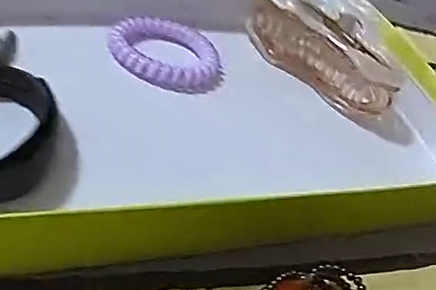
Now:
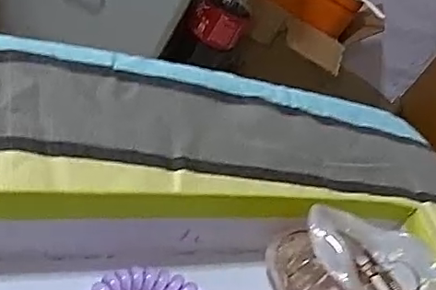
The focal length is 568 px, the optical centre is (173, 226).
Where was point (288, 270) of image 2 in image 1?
[262, 32]
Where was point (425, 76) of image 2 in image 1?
out of view
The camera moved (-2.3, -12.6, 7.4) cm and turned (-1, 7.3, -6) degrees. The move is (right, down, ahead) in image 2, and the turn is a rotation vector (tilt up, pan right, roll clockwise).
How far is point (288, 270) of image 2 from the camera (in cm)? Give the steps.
Same point in image 1: (262, 32)
Lens distortion: too large to triangulate
Estimated depth ≈ 21.5 cm
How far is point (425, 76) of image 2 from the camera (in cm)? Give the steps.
Same point in image 1: out of view, so can't triangulate
Estimated depth ≈ 130.5 cm
